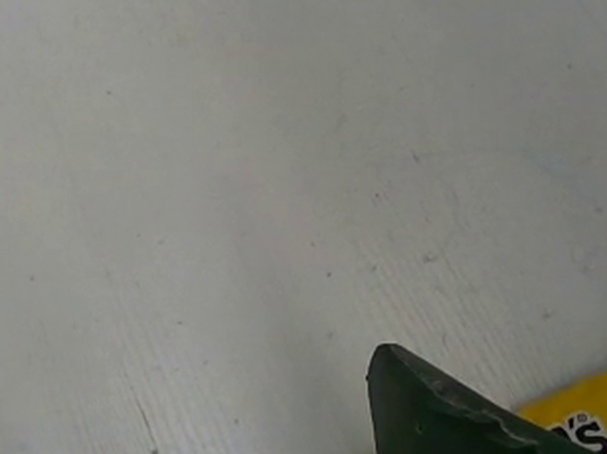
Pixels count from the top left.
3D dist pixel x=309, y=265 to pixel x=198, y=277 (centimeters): 4
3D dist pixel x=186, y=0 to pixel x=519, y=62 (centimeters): 14
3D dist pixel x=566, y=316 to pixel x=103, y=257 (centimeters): 18
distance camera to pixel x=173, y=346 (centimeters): 31
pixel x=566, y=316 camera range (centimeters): 30
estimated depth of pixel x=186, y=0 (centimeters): 34
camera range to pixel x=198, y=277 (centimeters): 31
